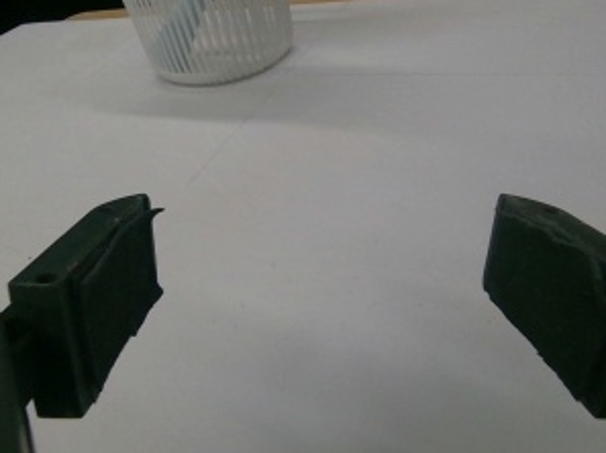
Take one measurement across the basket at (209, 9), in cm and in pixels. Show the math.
Real span ≈ 11.9 cm
Opposite edges: (133, 23), (290, 23)
Span in the image = 290 − 133 = 157 px
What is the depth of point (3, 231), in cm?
25.7
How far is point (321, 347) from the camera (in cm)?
15.9
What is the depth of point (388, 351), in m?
0.152
